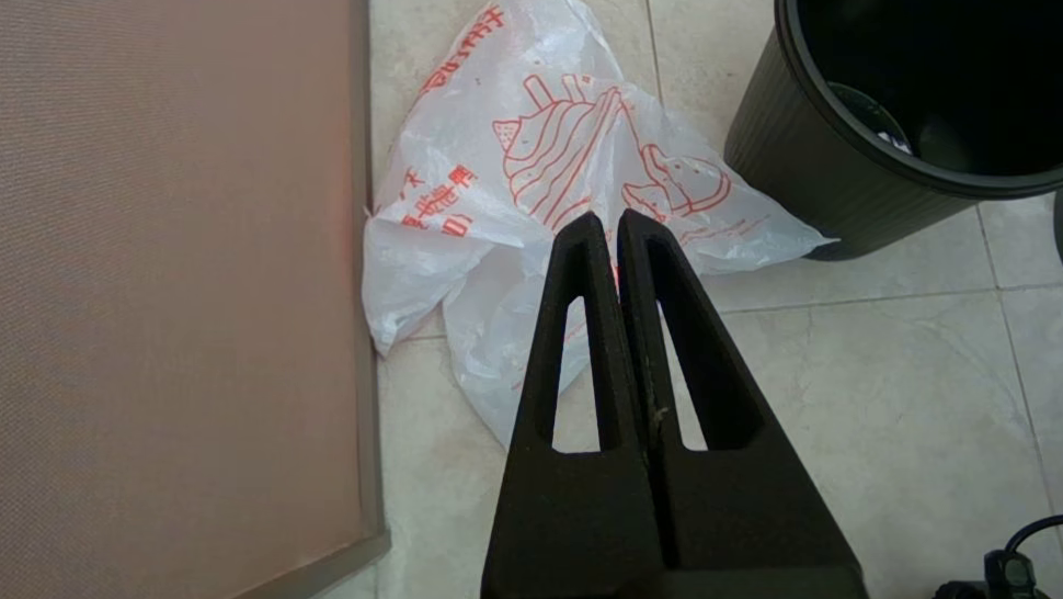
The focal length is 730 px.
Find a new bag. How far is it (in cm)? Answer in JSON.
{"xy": [552, 193], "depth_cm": 64.4}
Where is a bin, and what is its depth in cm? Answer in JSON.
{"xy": [958, 49], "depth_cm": 63.3}
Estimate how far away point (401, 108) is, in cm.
75.1
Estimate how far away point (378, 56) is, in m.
0.771
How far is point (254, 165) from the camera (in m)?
0.457
